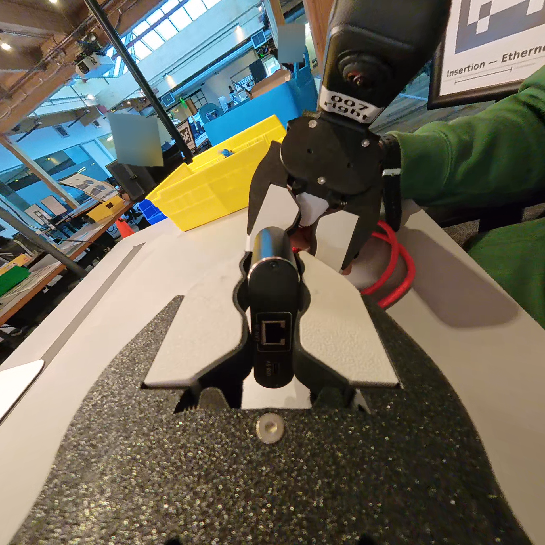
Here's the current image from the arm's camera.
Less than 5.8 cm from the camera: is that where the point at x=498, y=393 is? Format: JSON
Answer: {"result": false}
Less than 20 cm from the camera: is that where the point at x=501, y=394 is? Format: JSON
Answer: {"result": true}
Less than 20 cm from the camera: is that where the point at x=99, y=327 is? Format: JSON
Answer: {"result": false}
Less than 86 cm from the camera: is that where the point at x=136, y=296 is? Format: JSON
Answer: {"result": true}
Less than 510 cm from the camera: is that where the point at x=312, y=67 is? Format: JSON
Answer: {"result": true}
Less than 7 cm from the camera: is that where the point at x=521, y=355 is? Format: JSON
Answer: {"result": false}
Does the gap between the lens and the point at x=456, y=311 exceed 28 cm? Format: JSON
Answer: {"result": false}
